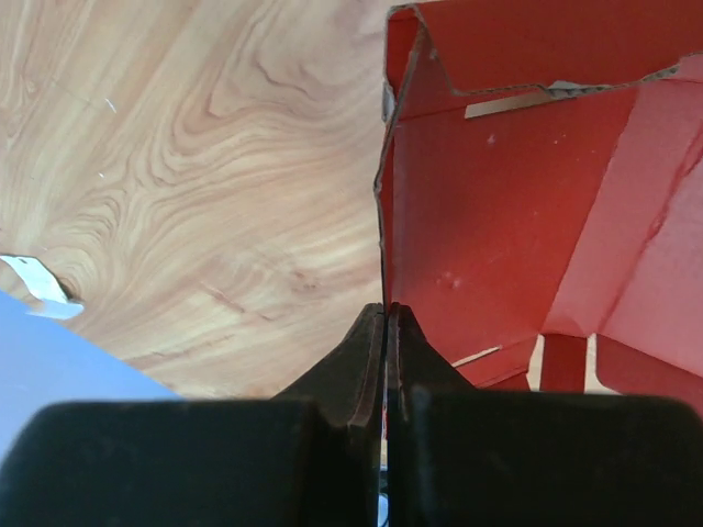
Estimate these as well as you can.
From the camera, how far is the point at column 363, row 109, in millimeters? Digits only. 177
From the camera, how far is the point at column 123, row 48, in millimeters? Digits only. 200
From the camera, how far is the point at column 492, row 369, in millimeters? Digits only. 208
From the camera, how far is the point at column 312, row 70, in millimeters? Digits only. 173
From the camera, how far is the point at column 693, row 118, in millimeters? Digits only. 130
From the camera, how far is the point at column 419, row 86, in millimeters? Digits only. 100
